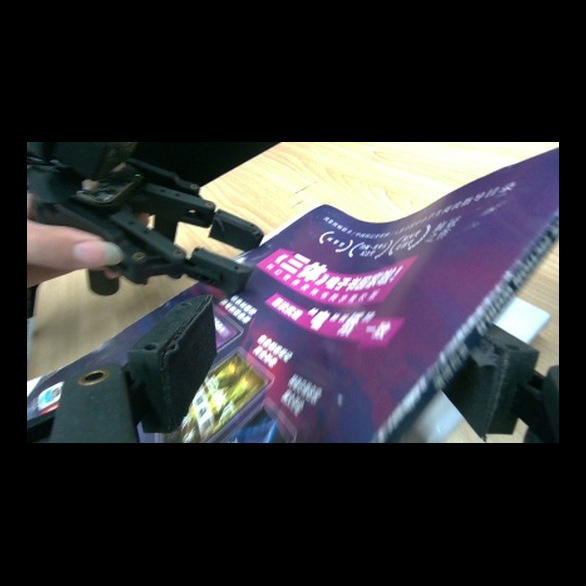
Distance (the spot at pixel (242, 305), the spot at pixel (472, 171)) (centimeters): 24
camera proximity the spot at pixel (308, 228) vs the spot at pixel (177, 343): spot at pixel (177, 343)
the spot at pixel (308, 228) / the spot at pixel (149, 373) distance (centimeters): 18
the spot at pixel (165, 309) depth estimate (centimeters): 20
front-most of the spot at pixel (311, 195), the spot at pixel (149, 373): spot at pixel (149, 373)
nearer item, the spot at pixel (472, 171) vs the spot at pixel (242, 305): spot at pixel (242, 305)
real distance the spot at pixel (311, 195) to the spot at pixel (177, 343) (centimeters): 25
